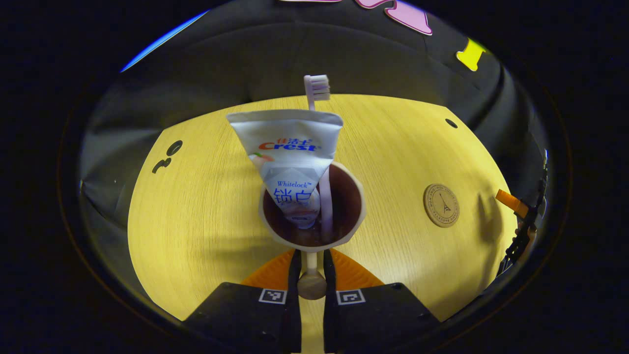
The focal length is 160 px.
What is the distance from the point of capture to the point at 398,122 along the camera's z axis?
1.049ft

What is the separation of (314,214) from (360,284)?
0.069m

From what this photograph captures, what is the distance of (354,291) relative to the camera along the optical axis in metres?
0.064

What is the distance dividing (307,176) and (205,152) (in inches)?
11.45

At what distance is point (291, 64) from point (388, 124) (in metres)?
0.264

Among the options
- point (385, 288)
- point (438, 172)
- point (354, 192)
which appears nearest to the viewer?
point (385, 288)

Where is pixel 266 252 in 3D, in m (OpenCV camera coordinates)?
(-0.062, 0.105, 0.177)

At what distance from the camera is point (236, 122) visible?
0.065 m

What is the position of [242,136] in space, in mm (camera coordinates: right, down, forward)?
(-36, -25, 71)

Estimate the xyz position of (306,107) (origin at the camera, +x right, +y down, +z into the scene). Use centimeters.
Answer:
(-1.6, -19.7, 33.4)

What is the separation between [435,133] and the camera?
1.028ft

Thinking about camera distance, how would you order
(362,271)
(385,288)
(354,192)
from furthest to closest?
(354,192) > (362,271) > (385,288)

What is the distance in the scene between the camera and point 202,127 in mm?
312

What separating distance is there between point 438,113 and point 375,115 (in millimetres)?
307

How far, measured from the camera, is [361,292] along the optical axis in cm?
6.2

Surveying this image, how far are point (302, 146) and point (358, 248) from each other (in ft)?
0.558

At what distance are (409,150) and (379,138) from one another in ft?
0.228

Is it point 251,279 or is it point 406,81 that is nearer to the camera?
point 251,279

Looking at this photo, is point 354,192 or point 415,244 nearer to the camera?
point 354,192

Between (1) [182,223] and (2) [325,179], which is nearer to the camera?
(2) [325,179]

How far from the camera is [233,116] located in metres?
0.063

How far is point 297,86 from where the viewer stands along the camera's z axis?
31.3cm

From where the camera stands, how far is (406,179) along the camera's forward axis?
0.782ft
